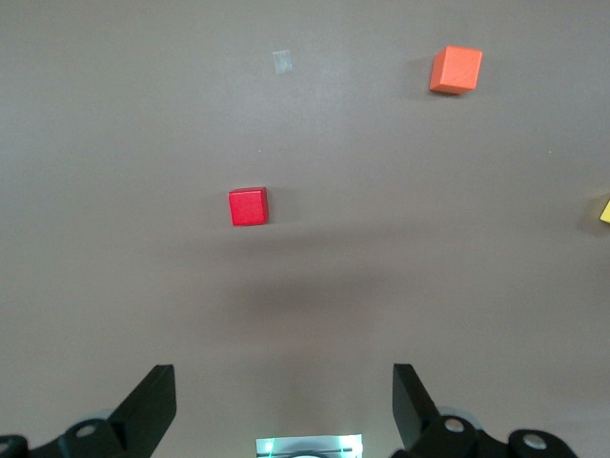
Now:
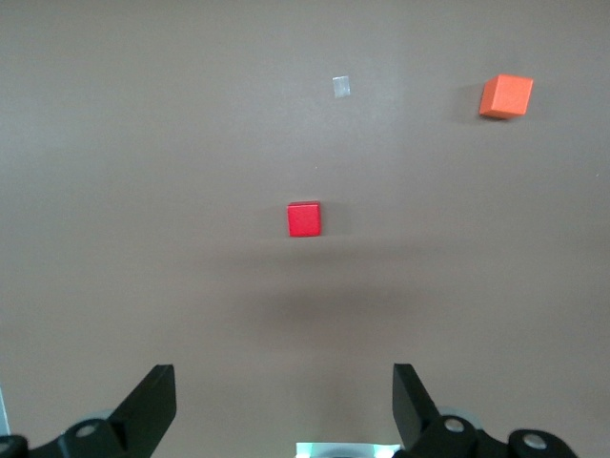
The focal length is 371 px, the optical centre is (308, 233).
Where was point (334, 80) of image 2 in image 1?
[274, 55]
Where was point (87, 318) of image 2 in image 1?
[19, 324]
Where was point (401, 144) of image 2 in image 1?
[349, 123]
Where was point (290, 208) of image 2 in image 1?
[231, 195]
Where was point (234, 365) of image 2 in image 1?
[186, 365]
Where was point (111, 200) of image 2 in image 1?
[36, 194]
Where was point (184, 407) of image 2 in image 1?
hidden
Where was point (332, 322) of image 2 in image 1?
[286, 314]
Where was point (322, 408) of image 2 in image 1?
[281, 403]
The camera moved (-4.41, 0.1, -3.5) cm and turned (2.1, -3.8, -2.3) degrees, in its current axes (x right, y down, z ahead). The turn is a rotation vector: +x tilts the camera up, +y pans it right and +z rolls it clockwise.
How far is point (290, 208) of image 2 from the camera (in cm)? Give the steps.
Same point in image 1: (231, 195)
Lens distortion: small
Without the rotation = (231, 195) rotated by (-2.1, 3.8, 2.3) degrees = (258, 207)
Shift in x = 258 - 290 = -32 px
Pixels from centre = 258 - 308 = -50 px
Depth = (focal length · move right - pixels from centre · move ahead) / shift = (371 · (-4.41) - (-50) · (-3.5)) / (-32) = (-1636.11 - 175) / (-32) = -1811.11 / (-32) = 56.6 cm
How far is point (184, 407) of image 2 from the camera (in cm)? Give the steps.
Same point in image 1: hidden, so can't triangulate
Depth by eye ≈ 71.4 cm
